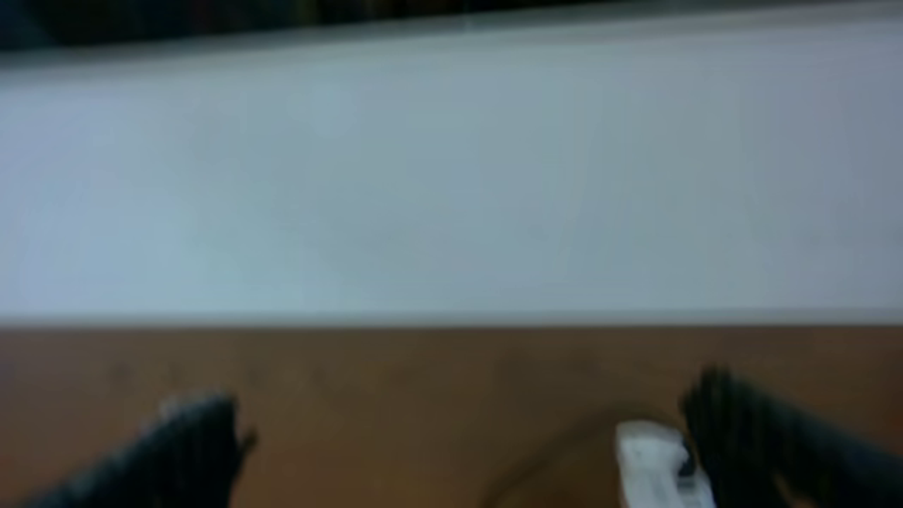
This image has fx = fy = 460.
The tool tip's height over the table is 33.5 cm.
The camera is 41.2 cm above the table.
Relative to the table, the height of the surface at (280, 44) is 37.6 cm.
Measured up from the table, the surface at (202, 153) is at 26.1 cm.
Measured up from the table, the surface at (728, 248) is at 10.5 cm.
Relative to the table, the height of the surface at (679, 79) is 31.2 cm.
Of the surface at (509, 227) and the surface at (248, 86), the surface at (248, 86) is higher.
